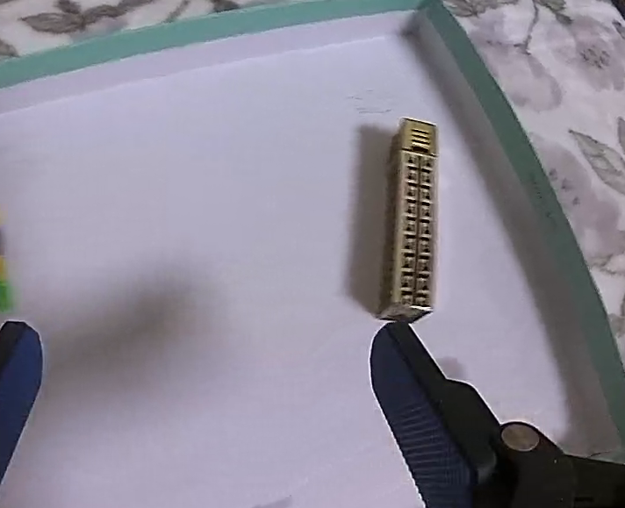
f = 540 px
distance from camera to point (473, 109)	0.238 m
point (602, 365) camera depth	0.197 m
range point (234, 115) to point (602, 365)	0.189 m
